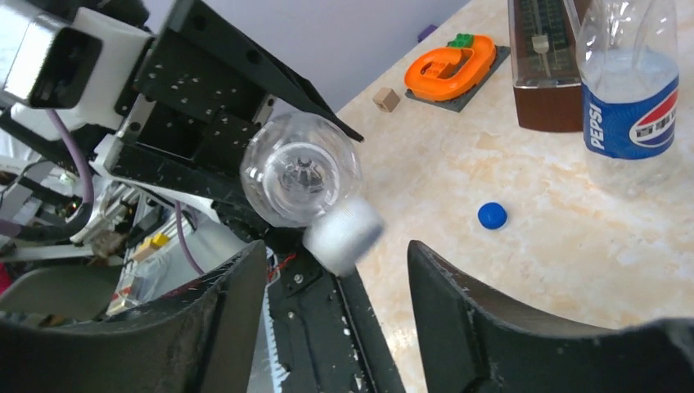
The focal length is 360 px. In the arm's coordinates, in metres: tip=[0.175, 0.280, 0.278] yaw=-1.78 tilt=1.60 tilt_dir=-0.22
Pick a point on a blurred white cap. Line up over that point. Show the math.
Blurred white cap: at (344, 236)
Where the gripper would land: (503, 388)
Error right in the picture ≈ -0.007 m
Error up in the picture ≈ 0.019 m
Picture right, in the arm's axes = (cos(yaw), sin(yaw)) = (cos(-1.78), sin(-1.78)) = (-0.208, -0.978)
Picture up, in the arm's axes = (-sin(yaw), cos(yaw)) = (0.978, -0.208)
Move = error right * picture right + error up * picture up = -0.007 * (-0.208, -0.978) + 0.019 * (0.978, -0.208) = (0.020, 0.003) m
New position = tip + move = (0.175, 0.280) + (0.020, 0.003) = (0.195, 0.283) m
Length of the move = sqrt(0.020^2 + 0.003^2) = 0.02022 m
Already lined up (within 0.02 m)? 0.02022 >= 0.02, so no
